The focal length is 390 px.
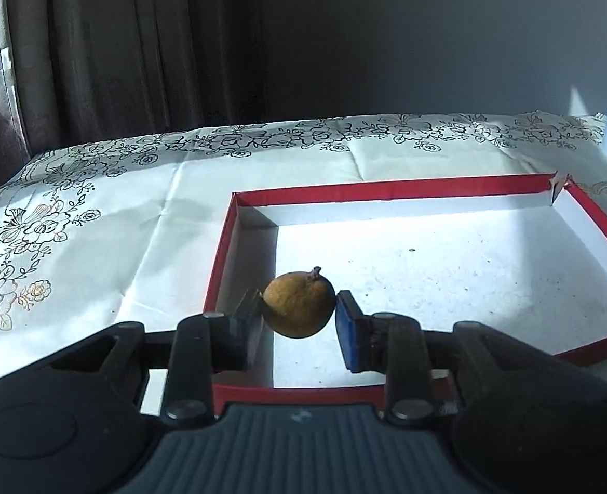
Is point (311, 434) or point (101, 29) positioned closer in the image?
point (311, 434)

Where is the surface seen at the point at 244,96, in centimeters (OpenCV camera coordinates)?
(-19.0, -48.0, 116.8)

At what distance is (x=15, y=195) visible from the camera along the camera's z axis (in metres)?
0.395

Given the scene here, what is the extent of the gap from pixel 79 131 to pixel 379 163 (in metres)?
0.512

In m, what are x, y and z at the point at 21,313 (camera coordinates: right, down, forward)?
(-0.221, 0.059, 0.242)

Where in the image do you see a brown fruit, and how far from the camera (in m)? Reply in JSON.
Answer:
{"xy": [297, 304], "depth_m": 0.138}

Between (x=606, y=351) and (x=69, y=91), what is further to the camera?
(x=69, y=91)

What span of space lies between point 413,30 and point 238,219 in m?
0.974

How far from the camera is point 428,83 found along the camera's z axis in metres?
1.062

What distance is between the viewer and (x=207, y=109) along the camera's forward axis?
3.393ft

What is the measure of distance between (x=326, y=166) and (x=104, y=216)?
9.60 inches

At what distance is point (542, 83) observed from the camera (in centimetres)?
93.8

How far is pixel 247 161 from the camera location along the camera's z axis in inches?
17.12

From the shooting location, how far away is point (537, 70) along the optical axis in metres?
0.922

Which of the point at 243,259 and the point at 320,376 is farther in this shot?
the point at 243,259

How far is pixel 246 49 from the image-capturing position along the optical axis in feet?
3.624

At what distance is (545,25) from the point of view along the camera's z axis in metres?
0.827

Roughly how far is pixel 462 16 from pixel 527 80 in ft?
0.916

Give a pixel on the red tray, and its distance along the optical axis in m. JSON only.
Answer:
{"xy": [482, 185], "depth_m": 0.320}
